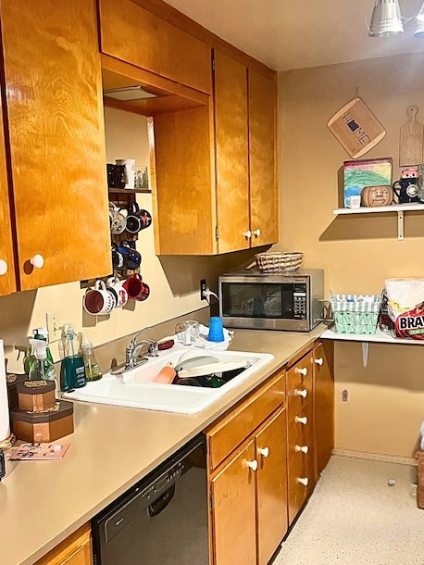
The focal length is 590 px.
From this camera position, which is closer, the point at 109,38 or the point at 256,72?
the point at 109,38

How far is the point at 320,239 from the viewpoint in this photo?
11.6 feet

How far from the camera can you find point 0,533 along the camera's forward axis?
1209 mm

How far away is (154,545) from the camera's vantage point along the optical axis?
1.58m

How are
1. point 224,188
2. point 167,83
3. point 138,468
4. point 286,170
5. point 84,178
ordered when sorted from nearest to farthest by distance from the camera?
point 138,468 < point 84,178 < point 167,83 < point 224,188 < point 286,170

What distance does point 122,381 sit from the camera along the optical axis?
231cm

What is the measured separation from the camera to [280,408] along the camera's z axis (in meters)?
2.56

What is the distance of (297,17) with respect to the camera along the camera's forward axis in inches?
99.2

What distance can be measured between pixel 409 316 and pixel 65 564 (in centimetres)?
232

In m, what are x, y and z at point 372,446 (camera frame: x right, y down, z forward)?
(0.96, 0.99, 3.55)

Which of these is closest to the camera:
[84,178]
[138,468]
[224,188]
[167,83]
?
[138,468]

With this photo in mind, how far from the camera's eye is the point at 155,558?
159 cm

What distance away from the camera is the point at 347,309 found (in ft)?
10.5

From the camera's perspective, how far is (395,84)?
3.26 meters

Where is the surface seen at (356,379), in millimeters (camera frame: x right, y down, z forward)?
(868, 581, 3557)

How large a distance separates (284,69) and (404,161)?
2.84 ft

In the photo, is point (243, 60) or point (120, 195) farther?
point (243, 60)

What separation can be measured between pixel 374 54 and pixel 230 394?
211 cm

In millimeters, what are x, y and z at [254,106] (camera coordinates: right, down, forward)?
(223, -929, 3171)

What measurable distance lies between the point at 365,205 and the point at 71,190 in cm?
199

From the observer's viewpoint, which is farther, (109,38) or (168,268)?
(168,268)

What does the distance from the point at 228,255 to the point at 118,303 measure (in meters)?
1.31

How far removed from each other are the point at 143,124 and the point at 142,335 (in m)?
0.97
